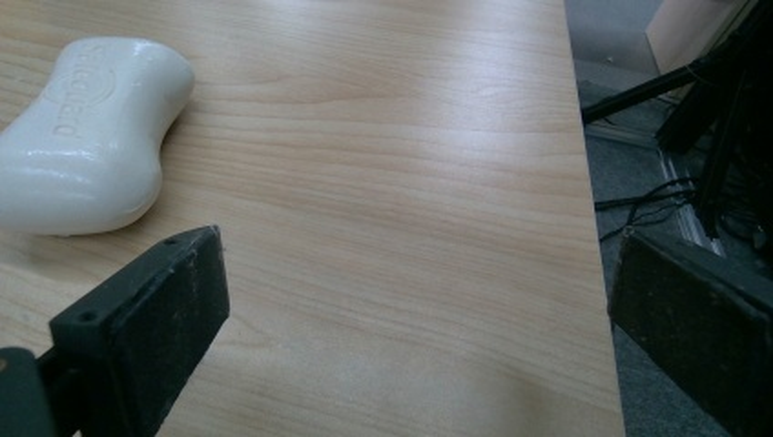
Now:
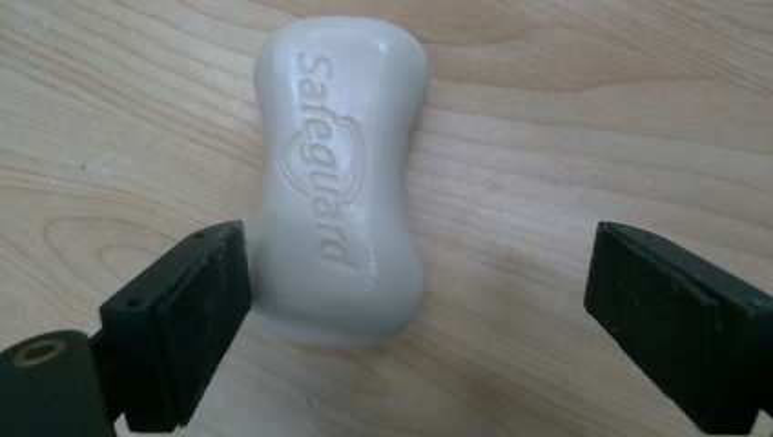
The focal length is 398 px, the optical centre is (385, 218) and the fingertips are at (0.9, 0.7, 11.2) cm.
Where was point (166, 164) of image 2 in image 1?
out of view
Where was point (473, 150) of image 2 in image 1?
[235, 133]
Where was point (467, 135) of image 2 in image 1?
[232, 126]
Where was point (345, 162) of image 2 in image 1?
[96, 90]
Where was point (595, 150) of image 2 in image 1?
[327, 129]
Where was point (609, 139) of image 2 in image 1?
[338, 124]
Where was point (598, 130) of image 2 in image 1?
[330, 120]
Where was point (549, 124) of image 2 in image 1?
[295, 119]
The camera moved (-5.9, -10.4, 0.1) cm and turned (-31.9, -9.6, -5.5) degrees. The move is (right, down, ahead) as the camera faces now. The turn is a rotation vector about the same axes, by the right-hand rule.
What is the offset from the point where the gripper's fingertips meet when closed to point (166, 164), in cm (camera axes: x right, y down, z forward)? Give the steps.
Same point in image 1: out of view, so can't triangulate
Depth ≈ 13.3 cm
Right of the camera = (x − centre x) × depth / focal length = (166 − 385) × 13.3 / 398 = -7.3 cm
Down from the camera = (y − centre y) × depth / focal length = (164 − 218) × 13.3 / 398 = -1.8 cm
Offset = (right, down, depth) − fingertips = (-7.3, -1.8, 13.3) − (0.9, 0.7, 11.2) = (-8.2, -2.5, 2.1) cm
Would the fingertips close on that exact spot? no
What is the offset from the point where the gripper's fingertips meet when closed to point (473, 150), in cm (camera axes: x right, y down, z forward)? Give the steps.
Same point in image 1: (235, 133)
Lens distortion: small
Without the rotation = (235, 133) rotated by (31.9, 9.6, 5.5) degrees = (294, -168)
Shift in y = -168 − 150 = -318 px
Pixels from centre = -168 − 218 = -386 px
Depth = (focal length × move down − pixels from centre × move ahead) / shift = (398 × (-10.4) − (-386) × 0.1) / (-318) = (-4139.2 − (-38.6)) / (-318) = -4100.6 / (-318) = 12.9 cm
Right of the camera = (x − centre x) × depth / focal length = (473 − 385) × 12.9 / 398 = 2.9 cm
Down from the camera = (y − centre y) × depth / focal length = (150 − 218) × 12.9 / 398 = -2.2 cm
Offset = (right, down, depth) − fingertips = (2.9, -2.2, 12.9) − (0.9, 0.7, 11.2) = (2.0, -2.9, 1.7) cm
Would the fingertips close on that exact spot? no
